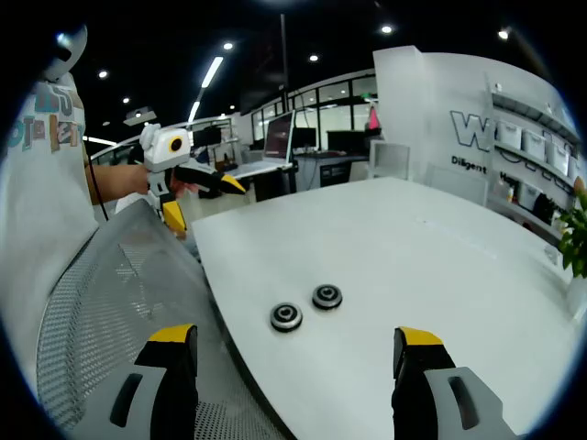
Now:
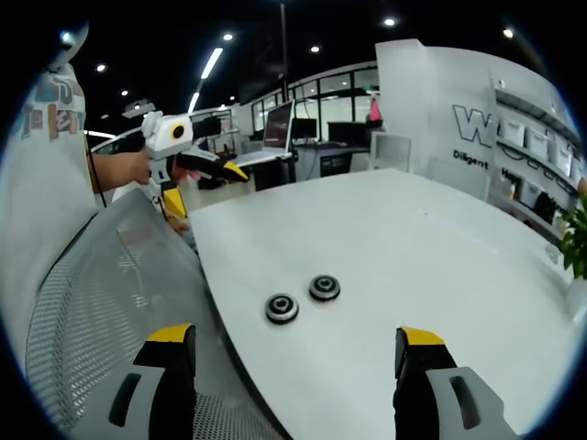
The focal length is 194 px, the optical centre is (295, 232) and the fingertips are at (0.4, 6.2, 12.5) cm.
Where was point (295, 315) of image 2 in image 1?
[298, 323]
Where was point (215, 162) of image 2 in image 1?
[213, 175]
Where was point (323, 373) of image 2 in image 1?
[327, 379]
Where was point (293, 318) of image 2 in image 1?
[297, 326]
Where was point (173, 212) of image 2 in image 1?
[172, 224]
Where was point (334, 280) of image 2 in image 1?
[336, 289]
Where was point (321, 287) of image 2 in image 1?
[324, 296]
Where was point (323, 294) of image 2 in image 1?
[326, 303]
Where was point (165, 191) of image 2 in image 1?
[164, 203]
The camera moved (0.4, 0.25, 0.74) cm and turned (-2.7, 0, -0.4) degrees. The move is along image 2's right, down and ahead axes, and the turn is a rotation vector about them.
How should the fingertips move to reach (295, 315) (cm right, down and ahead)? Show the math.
Same point in image 1: (298, 323)
Lens distortion: small
Corrected for the turn = (298, 323) rotated by (2.7, 0, 0.4) degrees = (297, 312)
Shift in y = 312 - 315 = -3 px, too small to triangulate
Depth by eye ≈ 22.7 cm
Right of the camera ≈ -0.1 cm
Down from the camera ≈ 10.4 cm
From the fingertips = (right, down, depth) - fingertips = (-0.1, 10.4, 22.7) - (0.4, 6.2, 12.5) = (-0.5, 4.2, 10.2) cm
Between the fingers? no
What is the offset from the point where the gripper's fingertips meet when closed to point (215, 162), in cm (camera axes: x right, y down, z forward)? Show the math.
Same point in image 1: (213, 175)
Lens distortion: too large to triangulate
Depth by eye ≈ 28.0 cm
Right of the camera ≈ -12.9 cm
Down from the camera ≈ -11.3 cm
From the fingertips = (right, down, depth) - fingertips = (-12.9, -11.3, 28.0) - (0.4, 6.2, 12.5) = (-13.3, -17.5, 15.5) cm
Between the fingers? no
